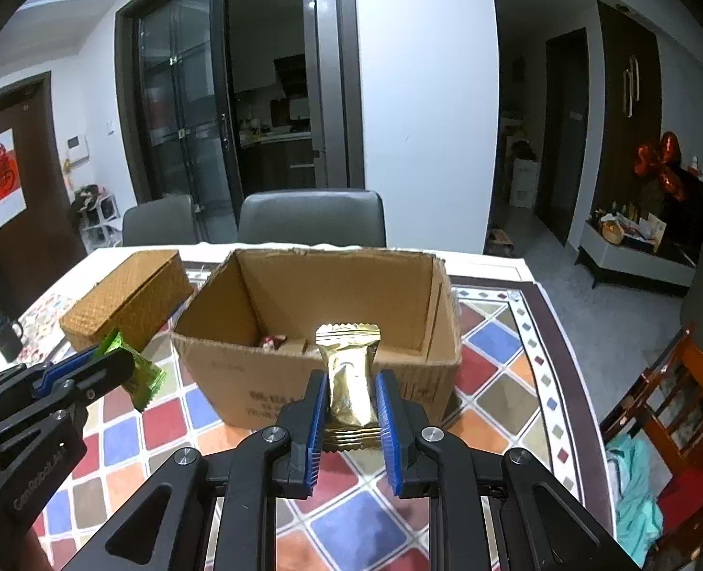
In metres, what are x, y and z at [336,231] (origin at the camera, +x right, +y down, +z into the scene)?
(-0.035, -0.125, 0.677)

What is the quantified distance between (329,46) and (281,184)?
2432mm

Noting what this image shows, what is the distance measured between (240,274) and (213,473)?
0.301 m

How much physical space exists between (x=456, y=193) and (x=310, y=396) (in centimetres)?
133.4

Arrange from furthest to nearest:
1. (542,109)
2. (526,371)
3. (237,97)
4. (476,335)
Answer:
1. (237,97)
2. (542,109)
3. (476,335)
4. (526,371)

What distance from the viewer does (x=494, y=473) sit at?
58mm

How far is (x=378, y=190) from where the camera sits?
131.6cm

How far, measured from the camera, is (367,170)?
1.274 metres

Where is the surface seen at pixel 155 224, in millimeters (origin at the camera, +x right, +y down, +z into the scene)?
(-667, -217, 836)

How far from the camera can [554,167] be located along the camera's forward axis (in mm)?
2393

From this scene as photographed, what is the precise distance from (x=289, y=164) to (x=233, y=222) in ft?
6.054

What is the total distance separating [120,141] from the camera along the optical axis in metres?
1.338

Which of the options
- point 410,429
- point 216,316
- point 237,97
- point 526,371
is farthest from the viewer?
point 237,97

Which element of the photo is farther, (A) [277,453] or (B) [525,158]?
(B) [525,158]

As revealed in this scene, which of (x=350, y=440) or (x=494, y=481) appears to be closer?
(x=494, y=481)

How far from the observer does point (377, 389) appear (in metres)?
0.107

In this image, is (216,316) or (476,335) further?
(476,335)

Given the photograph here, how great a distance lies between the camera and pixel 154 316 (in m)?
0.432

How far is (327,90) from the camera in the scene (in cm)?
123.4

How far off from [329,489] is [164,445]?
206 millimetres

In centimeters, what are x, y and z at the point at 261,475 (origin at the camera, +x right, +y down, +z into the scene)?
(-2.1, 4.3, 5.5)

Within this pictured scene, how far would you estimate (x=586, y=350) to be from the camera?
3.974 feet

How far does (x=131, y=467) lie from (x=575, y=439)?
1.745 feet
